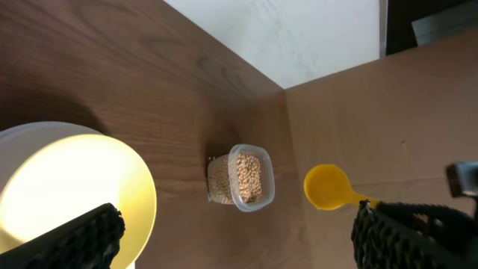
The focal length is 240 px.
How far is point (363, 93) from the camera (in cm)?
81.9
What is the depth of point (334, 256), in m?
0.831
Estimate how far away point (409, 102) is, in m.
0.745
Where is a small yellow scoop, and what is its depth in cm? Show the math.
Pixel: (327, 187)
Opposite edges: (325, 209), (349, 180)
Size in pixels = sqrt((349 - 325)^2 + (209 - 180)^2) = 38 px
Real size ≈ 5.4 cm
Depth = focal length * real size / size in pixels = 240 * 5.4 / 38 = 34.1 cm
